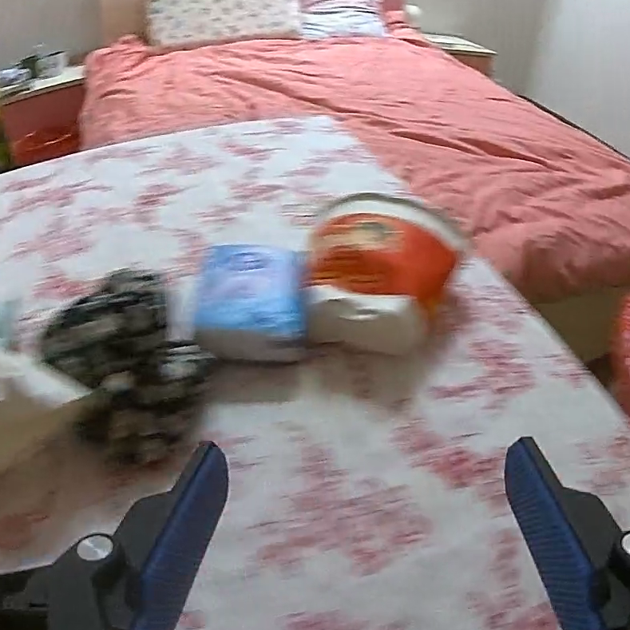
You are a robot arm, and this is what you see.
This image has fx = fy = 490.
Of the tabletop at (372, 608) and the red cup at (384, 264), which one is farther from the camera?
the red cup

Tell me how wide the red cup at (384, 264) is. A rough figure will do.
0.07 metres

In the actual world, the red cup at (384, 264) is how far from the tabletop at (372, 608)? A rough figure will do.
0.15 metres

